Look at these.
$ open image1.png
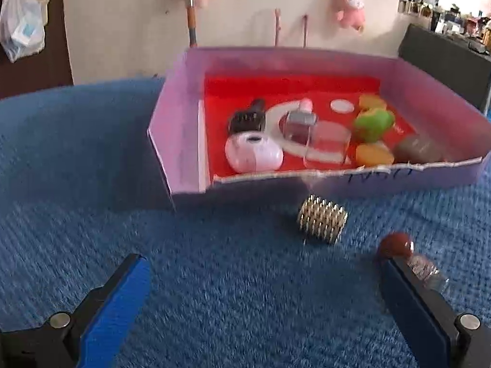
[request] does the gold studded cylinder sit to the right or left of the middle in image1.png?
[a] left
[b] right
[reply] [b]
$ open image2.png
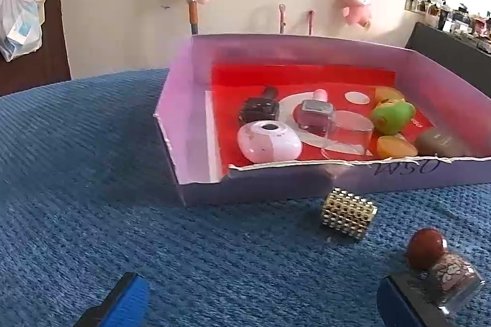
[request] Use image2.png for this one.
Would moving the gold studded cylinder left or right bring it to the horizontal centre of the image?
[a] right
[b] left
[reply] [b]
